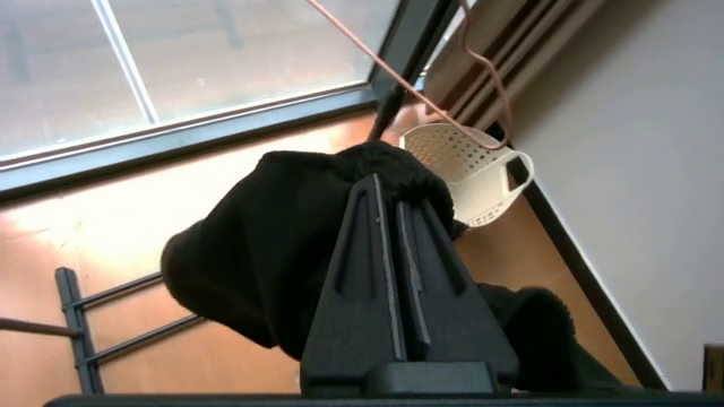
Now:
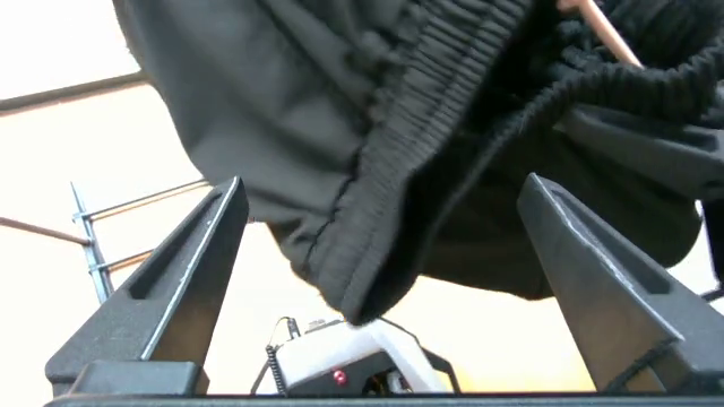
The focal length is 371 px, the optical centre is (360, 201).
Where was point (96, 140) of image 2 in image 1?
[93, 227]
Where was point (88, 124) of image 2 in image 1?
[86, 212]
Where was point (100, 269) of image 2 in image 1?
[88, 363]
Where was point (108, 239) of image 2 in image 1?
[99, 329]
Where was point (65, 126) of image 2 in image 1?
[63, 214]
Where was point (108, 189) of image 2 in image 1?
[101, 276]
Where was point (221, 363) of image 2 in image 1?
out of view
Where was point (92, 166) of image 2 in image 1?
[87, 253]
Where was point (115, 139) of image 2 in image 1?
[113, 225]
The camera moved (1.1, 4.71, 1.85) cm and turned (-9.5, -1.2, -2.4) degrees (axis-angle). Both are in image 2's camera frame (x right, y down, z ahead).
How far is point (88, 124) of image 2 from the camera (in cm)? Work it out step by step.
In image 1: (86, 212)
Lens distortion: small
With the camera's turn undone = (86, 212) rotated by (9.5, 1.2, 2.4) degrees = (96, 139)
Shift in y = 139 - 124 = 15 px
Pixels from centre = 139 - 201 = -62 px
Depth = (focal length * move down - pixels from centre * move ahead) / shift = (371 * 4.71 - (-62) * 1.85) / 15 = (1747.41 - (-114.7)) / 15 = 1862.11 / 15 = 124.1 cm
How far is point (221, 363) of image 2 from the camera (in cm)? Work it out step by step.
In image 1: out of view, so can't triangulate
Depth by eye ~ 113.2 cm
